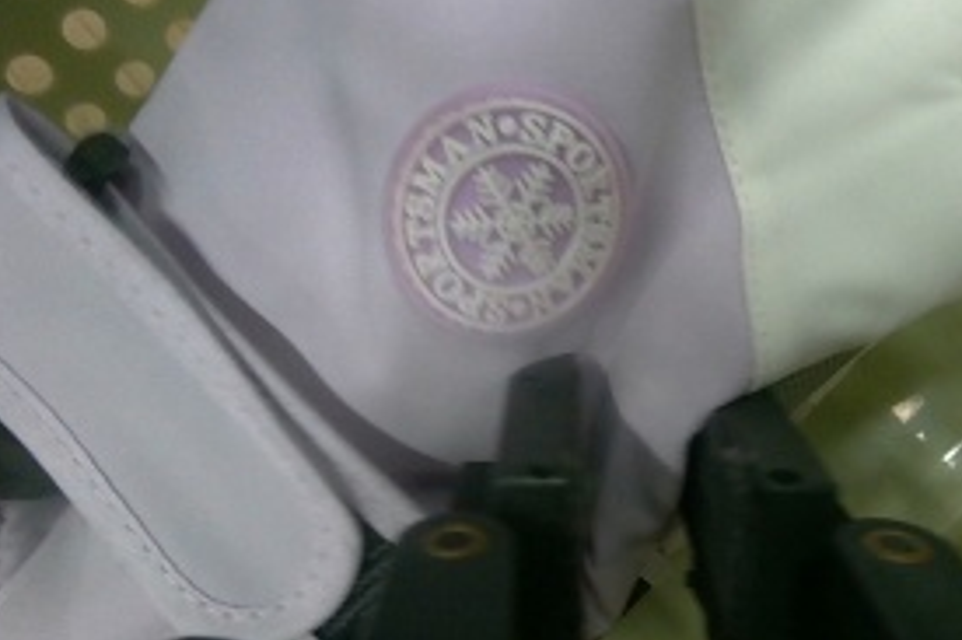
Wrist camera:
Input: Could you estimate how far the glove is from the camera?
A. 8.5 cm B. 2.9 cm C. 6.0 cm D. 4.2 cm
Output: A
Input: How much is the width of the snowflake badge?
A. 0.5 cm B. 2.5 cm C. 0.8 cm D. 1.4 cm
Output: B
